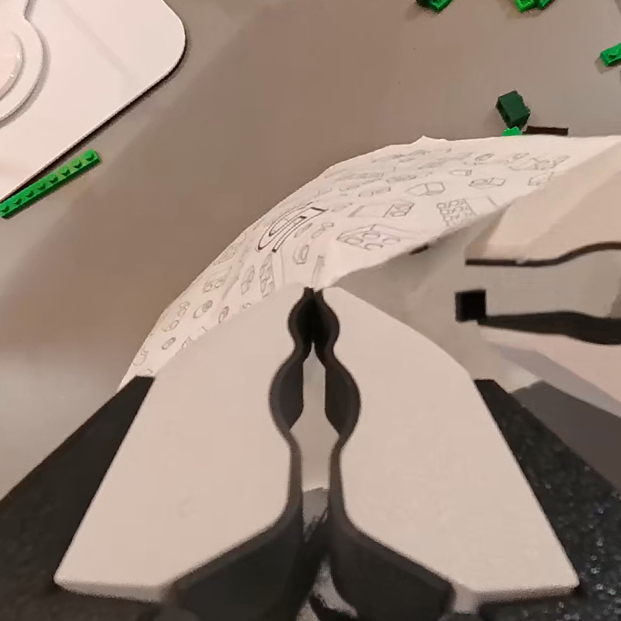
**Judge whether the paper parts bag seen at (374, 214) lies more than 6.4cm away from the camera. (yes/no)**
yes

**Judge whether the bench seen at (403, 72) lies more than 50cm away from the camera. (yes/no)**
no

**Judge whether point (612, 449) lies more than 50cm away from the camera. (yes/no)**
no

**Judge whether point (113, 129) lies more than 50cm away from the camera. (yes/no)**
no

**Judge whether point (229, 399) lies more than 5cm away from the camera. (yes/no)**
yes

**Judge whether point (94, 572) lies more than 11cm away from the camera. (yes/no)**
no

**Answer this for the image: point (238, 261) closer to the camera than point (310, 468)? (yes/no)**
yes

